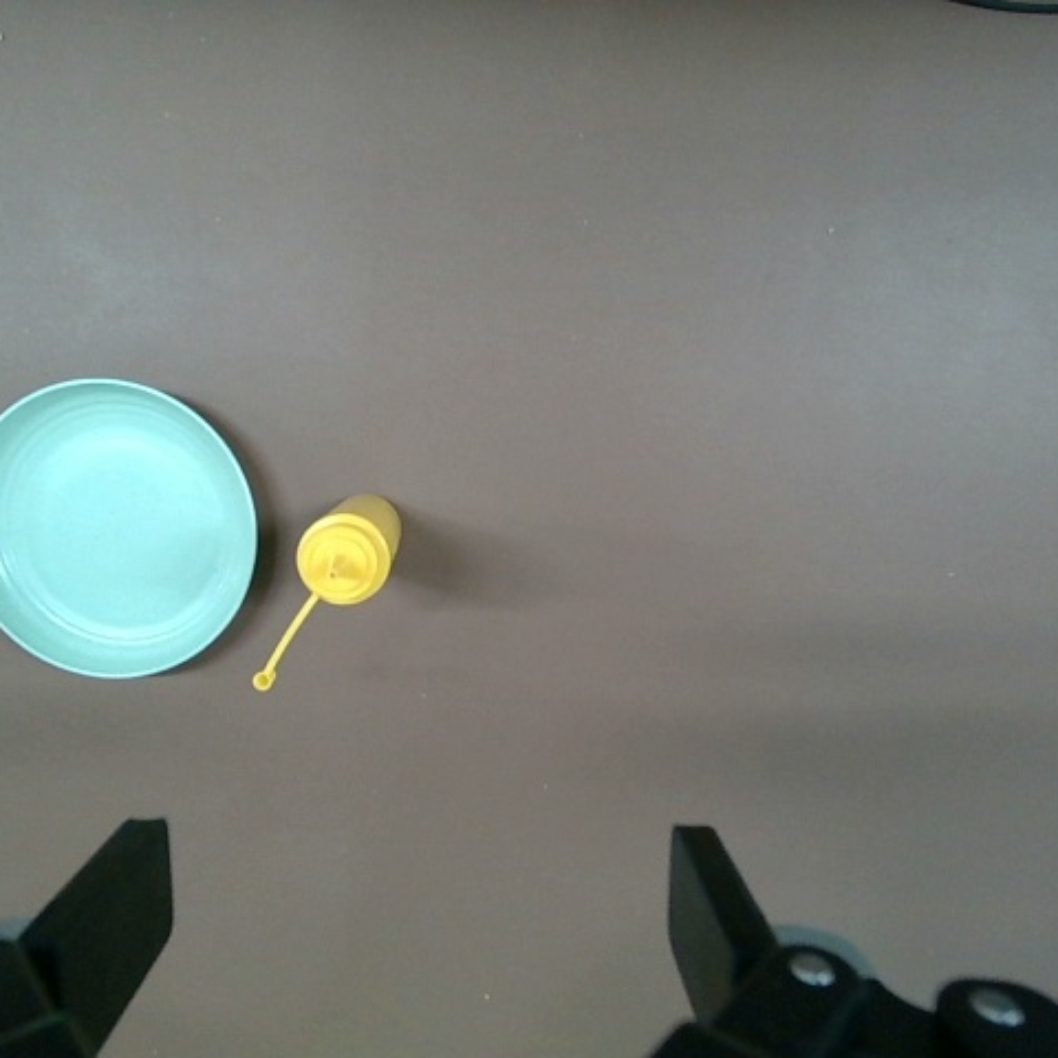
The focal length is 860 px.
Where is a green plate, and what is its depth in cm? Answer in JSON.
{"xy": [109, 519], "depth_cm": 57.5}
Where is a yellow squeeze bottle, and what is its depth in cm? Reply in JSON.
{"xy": [349, 549], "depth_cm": 43.1}
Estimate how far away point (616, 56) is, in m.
0.535
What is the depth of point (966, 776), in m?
0.600
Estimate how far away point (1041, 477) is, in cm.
56.9
